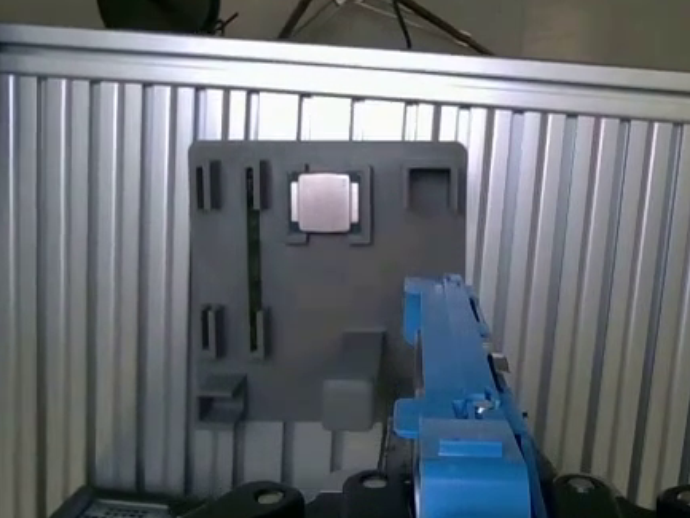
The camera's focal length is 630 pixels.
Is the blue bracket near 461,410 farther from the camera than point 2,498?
No

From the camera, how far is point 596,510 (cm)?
The distance between the lens and point 596,510 is 10 centimeters.

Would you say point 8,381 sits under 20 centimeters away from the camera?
No

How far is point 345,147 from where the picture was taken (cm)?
Point 345,147 lies at roughly 46 centimeters from the camera.

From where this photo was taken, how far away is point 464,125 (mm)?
The distance from the camera to point 464,125 is 462 millimeters.

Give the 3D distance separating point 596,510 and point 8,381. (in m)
Between point 596,510 and point 8,381, the distance is 0.51 meters.

